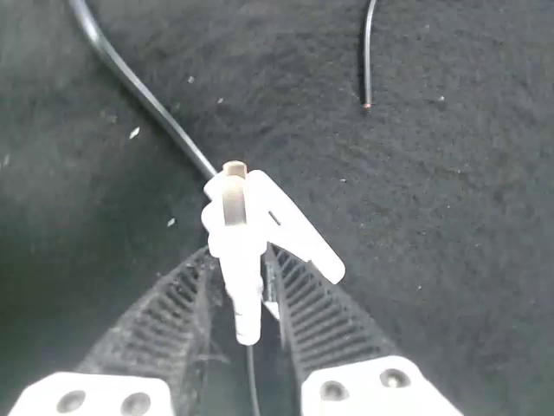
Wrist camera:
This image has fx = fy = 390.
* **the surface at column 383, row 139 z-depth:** 16.5 centimetres
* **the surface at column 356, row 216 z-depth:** 15.9 centimetres
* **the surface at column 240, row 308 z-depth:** 12.1 centimetres
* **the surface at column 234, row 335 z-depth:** 14.6 centimetres
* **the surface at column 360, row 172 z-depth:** 16.1 centimetres
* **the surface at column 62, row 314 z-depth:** 13.9 centimetres
